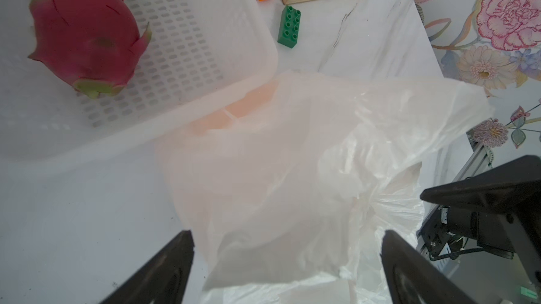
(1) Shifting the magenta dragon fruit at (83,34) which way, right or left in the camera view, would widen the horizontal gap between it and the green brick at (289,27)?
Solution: Left
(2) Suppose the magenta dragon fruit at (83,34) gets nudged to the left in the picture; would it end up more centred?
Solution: No
